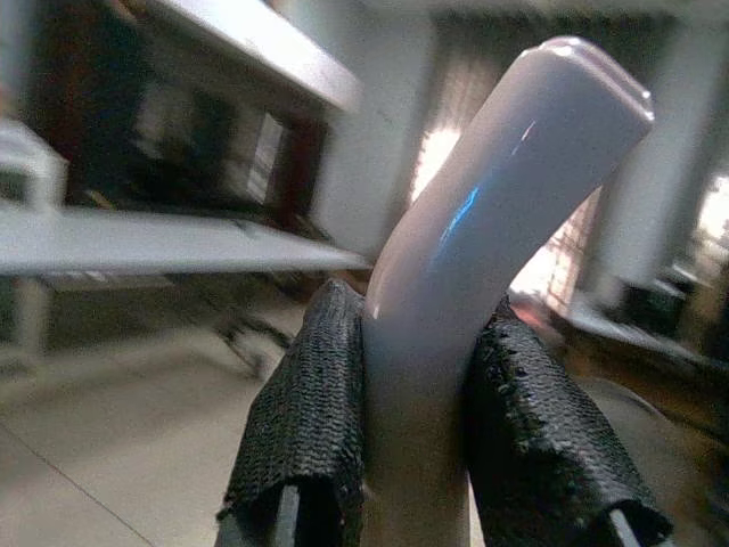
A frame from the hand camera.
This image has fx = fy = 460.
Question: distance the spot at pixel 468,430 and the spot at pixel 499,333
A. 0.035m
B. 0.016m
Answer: B

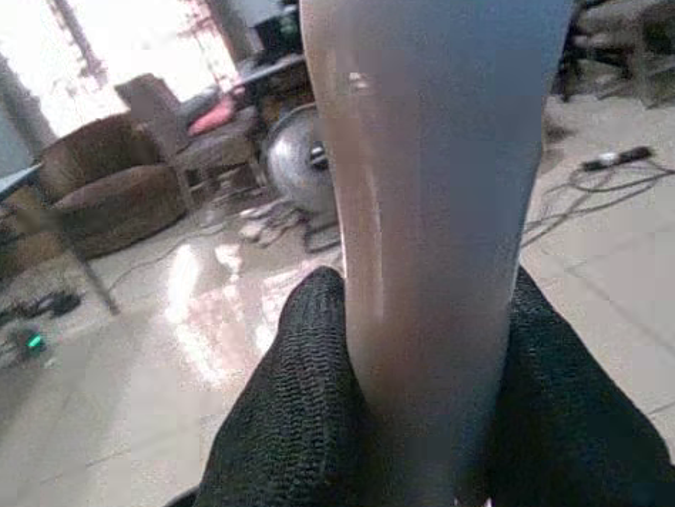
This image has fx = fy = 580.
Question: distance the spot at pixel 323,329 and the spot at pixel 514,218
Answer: 0.026m

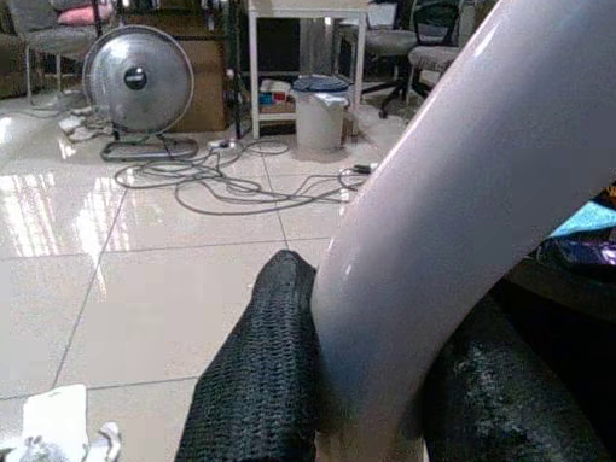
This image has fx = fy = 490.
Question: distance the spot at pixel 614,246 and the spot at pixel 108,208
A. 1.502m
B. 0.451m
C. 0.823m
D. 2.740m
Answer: A

